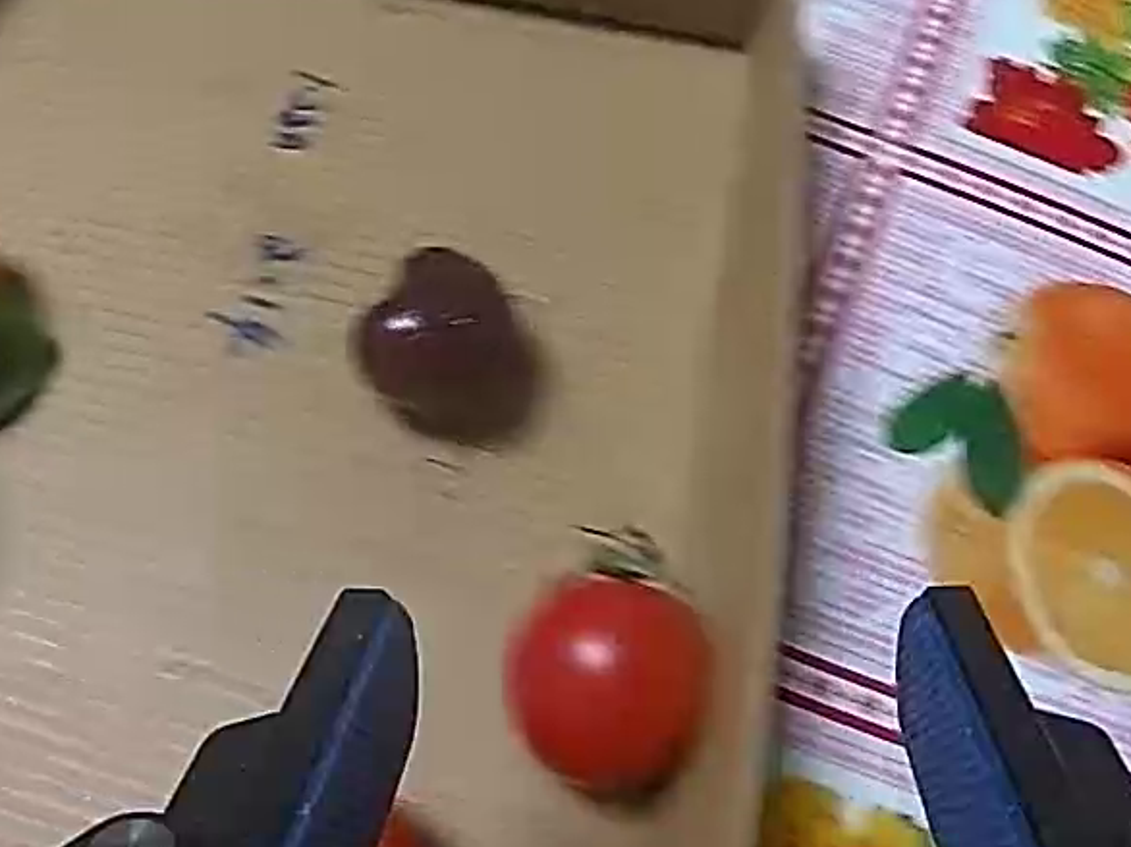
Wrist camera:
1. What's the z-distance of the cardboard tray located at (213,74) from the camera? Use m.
0.258m
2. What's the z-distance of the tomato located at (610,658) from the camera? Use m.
0.171m
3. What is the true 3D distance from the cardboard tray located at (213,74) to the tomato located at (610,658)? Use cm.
16.6cm
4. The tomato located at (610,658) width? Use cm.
3.3cm
